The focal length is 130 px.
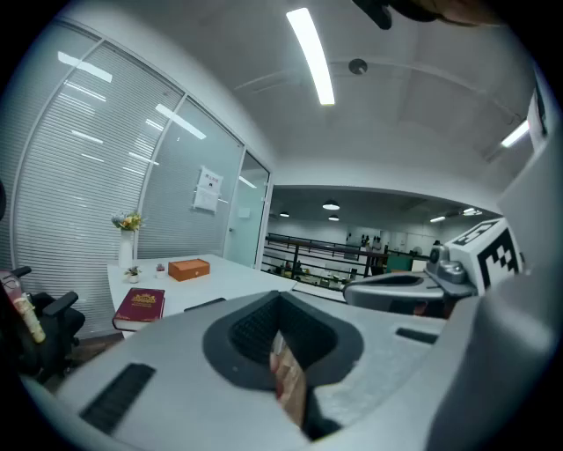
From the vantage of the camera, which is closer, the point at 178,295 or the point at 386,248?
the point at 178,295

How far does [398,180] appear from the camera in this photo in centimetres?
174.4

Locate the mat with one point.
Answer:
[203,303]

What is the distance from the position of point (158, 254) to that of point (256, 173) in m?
2.209

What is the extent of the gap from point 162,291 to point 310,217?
494.1cm

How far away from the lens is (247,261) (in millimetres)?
2653

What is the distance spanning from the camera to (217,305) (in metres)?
0.071

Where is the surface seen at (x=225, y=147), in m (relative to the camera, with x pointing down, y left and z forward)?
(-1.047, 0.720, 1.545)

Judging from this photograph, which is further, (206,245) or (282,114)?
(282,114)

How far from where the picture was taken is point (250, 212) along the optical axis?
2.737 meters

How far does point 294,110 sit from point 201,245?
2824 millimetres

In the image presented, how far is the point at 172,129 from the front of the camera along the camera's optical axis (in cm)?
87.7

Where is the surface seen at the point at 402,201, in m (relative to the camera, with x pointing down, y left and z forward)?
(-0.860, -4.265, 3.595)

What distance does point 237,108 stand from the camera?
5.084ft

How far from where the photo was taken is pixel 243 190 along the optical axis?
2.682 metres

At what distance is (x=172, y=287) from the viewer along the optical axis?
0.536 metres

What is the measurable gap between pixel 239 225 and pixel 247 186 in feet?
2.825

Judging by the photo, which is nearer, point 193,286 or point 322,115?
point 193,286
